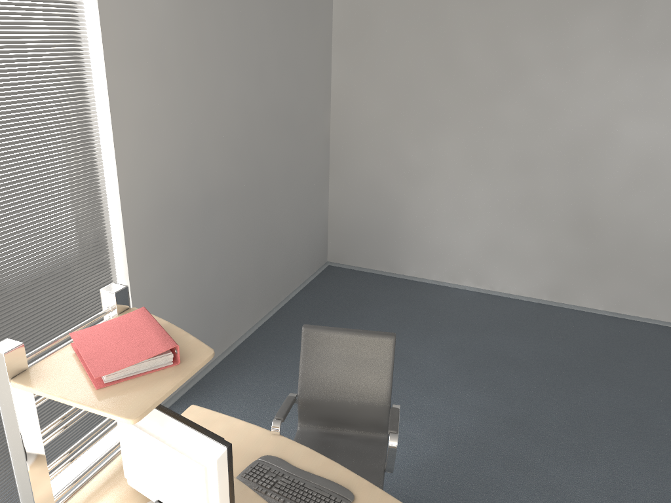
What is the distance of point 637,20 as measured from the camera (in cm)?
469

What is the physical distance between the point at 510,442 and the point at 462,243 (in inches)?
97.4

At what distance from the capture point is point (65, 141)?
297 cm

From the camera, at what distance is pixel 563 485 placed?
11.3ft

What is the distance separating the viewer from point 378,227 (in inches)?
243

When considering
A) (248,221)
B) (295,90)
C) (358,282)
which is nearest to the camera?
(248,221)

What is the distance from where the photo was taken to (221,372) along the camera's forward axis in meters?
4.46

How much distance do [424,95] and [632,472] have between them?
3.59m

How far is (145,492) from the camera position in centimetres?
202

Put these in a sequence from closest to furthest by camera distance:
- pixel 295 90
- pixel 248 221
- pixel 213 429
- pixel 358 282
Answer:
pixel 213 429, pixel 248 221, pixel 295 90, pixel 358 282

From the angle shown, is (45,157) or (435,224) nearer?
(45,157)

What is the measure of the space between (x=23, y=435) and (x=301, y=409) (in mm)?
1461

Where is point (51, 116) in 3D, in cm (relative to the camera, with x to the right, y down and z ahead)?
(-140, -67, 287)

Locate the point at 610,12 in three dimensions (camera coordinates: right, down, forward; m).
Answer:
(2.24, -1.96, 4.75)

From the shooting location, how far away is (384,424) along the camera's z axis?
118 inches

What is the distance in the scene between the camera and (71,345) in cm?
195

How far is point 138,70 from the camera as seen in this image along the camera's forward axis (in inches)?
129

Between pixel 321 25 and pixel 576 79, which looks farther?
pixel 321 25

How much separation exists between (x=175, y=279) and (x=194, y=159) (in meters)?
0.82

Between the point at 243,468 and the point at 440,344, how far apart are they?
2.77 metres

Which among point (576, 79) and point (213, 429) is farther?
point (576, 79)

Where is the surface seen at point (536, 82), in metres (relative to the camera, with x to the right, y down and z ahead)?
(1.77, -1.49, 5.13)

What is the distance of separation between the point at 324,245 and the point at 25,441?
466 cm
